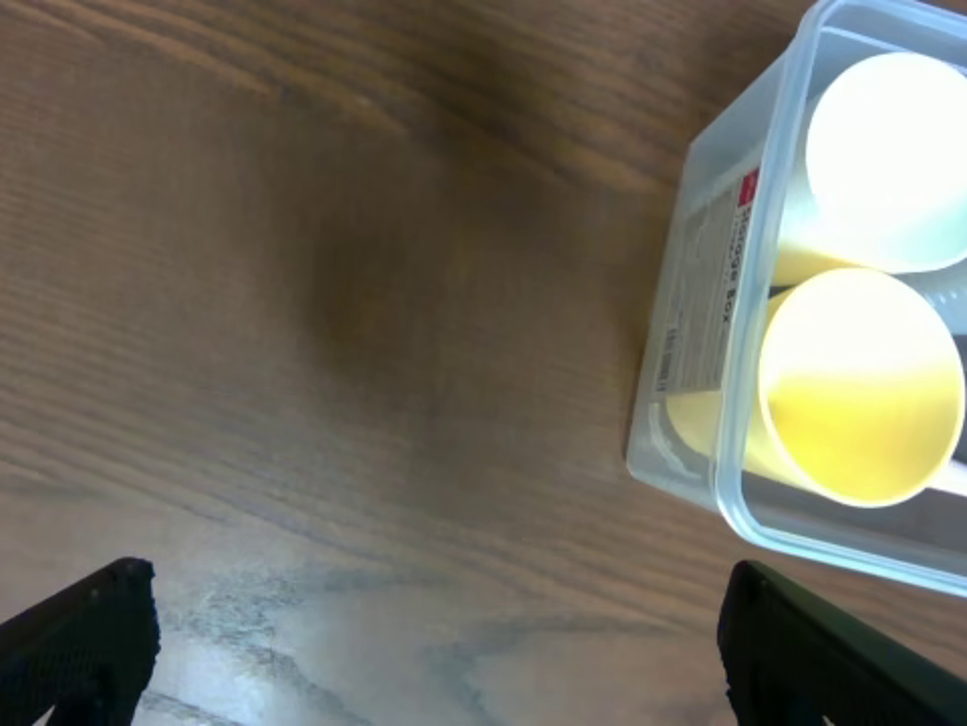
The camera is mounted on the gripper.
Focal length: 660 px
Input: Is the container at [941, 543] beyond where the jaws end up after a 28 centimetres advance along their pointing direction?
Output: Nope
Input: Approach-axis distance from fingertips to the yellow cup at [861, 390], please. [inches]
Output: Estimated 5.6 inches.
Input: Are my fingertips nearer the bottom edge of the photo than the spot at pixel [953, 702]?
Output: Nope.
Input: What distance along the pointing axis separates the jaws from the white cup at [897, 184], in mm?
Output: The white cup at [897, 184]: 157 millimetres.
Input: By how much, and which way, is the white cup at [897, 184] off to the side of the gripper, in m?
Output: Estimate: 0.161 metres to the right.
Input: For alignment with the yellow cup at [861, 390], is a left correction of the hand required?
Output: Nope
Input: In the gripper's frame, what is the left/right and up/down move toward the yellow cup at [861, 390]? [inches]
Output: Go 6.3 inches to the right and 1.7 inches down.
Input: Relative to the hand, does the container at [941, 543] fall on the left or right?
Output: Should be right.
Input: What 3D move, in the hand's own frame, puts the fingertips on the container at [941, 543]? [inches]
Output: In the end effector's own frame, reaching the container at [941, 543] takes a move of 9.6 inches to the right, 5.5 inches down and 6.7 inches forward.
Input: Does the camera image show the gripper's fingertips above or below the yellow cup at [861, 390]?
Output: The gripper's fingertips appear below the yellow cup at [861, 390] in the camera image.
